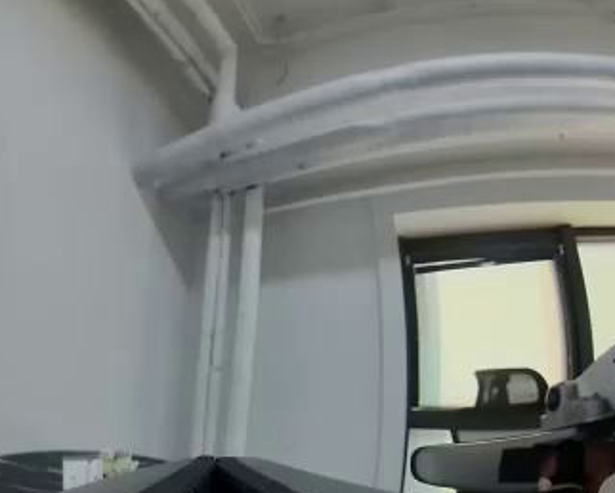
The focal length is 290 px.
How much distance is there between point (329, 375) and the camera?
3.833ft

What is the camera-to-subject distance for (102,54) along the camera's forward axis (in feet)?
3.902

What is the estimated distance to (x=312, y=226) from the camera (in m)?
1.509

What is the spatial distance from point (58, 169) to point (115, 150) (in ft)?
1.193

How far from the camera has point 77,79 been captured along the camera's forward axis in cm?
101.4

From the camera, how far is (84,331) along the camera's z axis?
33.14 inches

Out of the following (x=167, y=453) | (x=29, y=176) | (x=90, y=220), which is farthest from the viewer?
(x=167, y=453)

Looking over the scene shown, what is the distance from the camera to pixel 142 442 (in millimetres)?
968

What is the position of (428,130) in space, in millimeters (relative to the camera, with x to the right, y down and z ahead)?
(489, -459, 1191)

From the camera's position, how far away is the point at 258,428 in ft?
3.635

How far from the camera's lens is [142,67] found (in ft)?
4.920

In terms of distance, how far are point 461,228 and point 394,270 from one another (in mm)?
468

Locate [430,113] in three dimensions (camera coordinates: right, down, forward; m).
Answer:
(0.483, -0.508, 1.139)

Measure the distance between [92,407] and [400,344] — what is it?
127.3cm

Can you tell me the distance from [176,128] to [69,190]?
98.8cm

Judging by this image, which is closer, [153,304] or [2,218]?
[2,218]

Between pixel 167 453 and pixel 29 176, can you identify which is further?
pixel 167 453

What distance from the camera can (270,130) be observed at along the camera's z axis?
1.147 m

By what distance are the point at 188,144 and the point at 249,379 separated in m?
1.049

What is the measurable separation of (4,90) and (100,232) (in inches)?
27.37

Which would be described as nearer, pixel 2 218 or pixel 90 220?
pixel 2 218

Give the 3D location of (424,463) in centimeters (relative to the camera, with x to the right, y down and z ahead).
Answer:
(7.9, 12.0, 14.5)

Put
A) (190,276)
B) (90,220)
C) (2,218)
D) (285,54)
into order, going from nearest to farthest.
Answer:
(2,218), (90,220), (190,276), (285,54)
